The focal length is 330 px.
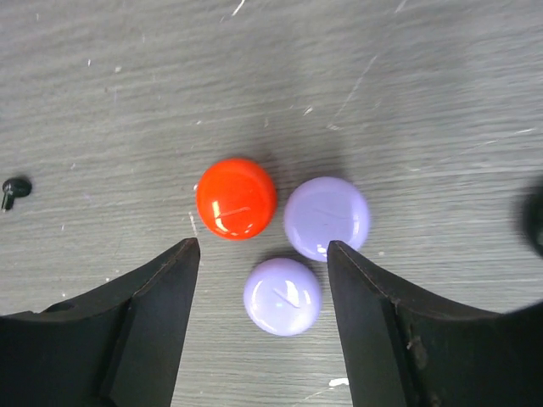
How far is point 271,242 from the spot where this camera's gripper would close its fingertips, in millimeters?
65

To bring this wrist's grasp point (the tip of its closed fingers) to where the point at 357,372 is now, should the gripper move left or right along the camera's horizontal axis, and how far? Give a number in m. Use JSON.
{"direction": "right", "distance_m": 0.031}

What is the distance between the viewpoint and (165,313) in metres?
0.11

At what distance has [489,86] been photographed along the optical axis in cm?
17.2

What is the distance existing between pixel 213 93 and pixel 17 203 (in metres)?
0.18

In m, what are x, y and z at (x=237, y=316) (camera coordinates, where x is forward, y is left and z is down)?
(0.230, 0.021, 0.076)

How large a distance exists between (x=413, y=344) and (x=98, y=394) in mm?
66

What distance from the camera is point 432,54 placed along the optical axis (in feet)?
0.57

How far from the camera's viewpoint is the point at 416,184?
189 mm

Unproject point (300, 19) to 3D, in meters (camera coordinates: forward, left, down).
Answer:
(0.184, -0.019, -0.104)

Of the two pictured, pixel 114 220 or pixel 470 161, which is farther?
pixel 114 220

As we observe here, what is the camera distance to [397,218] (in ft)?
0.64

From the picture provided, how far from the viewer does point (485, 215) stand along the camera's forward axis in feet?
0.60

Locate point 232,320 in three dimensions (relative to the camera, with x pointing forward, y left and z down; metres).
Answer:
(0.232, 0.024, 0.079)

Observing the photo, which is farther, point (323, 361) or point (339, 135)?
point (323, 361)

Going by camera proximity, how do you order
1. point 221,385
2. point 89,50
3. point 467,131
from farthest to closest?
point 221,385 > point 89,50 > point 467,131

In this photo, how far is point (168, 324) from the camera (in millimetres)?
110

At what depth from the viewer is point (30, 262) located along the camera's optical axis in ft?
0.85

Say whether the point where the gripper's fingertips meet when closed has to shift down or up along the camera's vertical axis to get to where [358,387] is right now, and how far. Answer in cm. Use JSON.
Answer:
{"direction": "down", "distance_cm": 3.8}

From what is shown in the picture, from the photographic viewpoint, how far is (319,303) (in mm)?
199

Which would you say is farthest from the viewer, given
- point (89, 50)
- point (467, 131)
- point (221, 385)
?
point (221, 385)

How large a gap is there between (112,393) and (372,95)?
17.8 centimetres

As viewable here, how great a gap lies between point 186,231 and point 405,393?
0.18 meters

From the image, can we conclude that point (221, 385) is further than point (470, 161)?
Yes

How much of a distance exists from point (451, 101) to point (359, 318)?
0.14m

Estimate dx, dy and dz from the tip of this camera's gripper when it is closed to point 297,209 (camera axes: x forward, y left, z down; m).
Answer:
(0.036, -0.019, -0.017)
